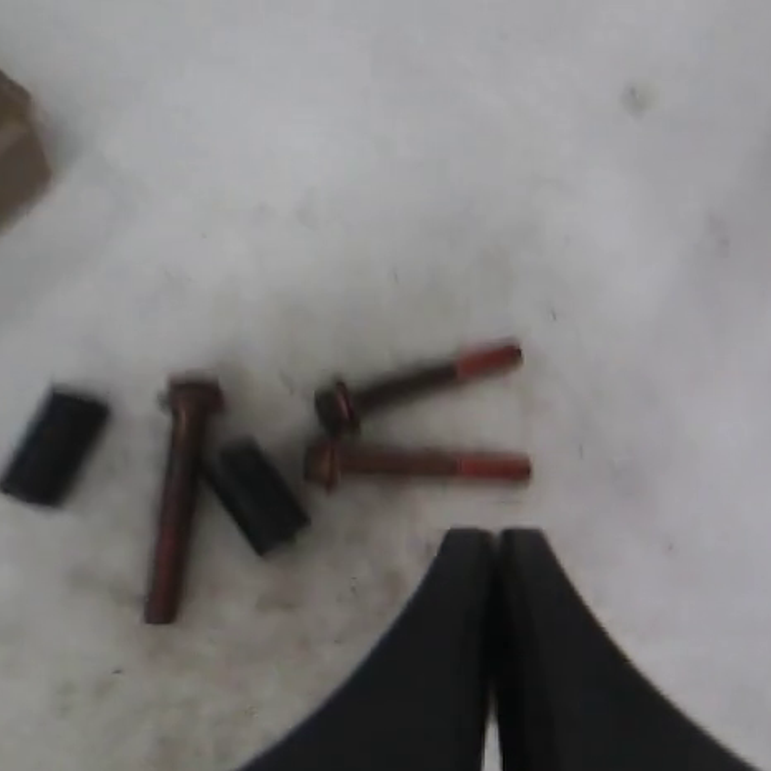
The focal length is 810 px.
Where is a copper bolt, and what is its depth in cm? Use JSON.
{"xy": [331, 459], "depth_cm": 23.3}
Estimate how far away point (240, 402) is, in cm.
24.2
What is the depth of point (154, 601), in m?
0.217
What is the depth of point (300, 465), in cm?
24.2
